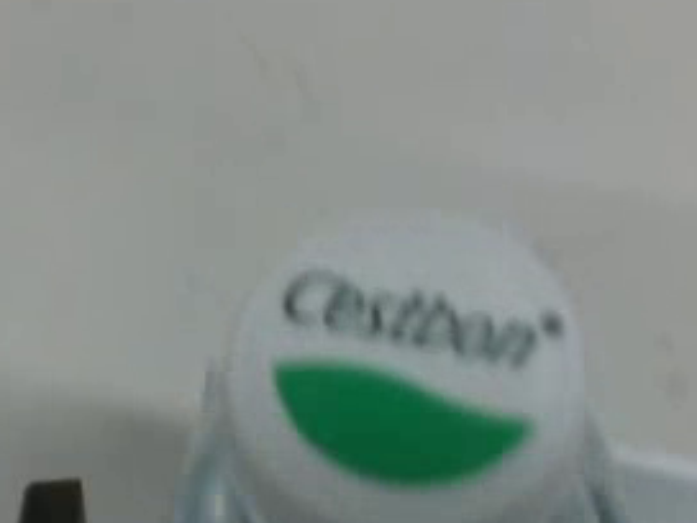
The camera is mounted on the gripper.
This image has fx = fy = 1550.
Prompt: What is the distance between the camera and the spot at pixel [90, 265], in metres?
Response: 0.345m

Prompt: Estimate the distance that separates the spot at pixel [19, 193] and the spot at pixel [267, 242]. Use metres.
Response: 0.059m

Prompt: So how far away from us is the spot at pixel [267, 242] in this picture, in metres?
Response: 0.349m

